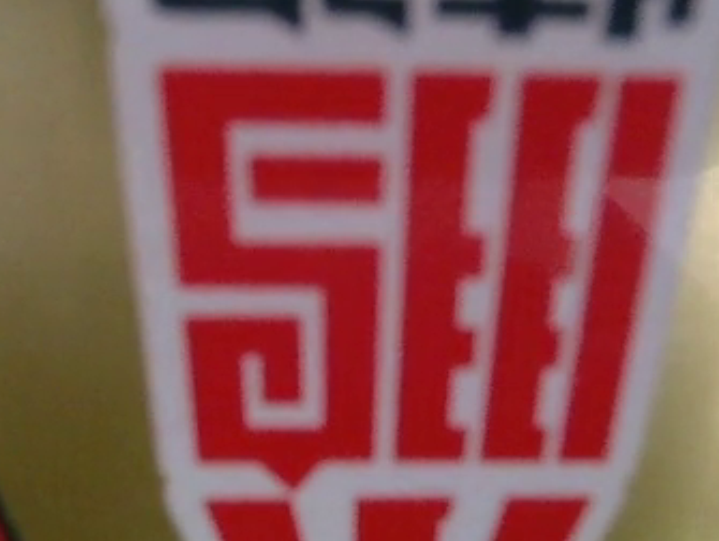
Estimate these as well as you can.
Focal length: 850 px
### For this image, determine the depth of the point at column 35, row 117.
Roughly 4.3 cm.

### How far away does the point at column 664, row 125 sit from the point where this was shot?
4.4 cm from the camera.

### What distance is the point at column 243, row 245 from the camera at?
Its depth is about 4.5 cm.

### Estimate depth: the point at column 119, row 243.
Around 4.5 cm.

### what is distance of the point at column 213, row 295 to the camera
It's 4.6 cm away.

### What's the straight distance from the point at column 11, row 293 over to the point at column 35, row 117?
The distance is about 1.0 cm.

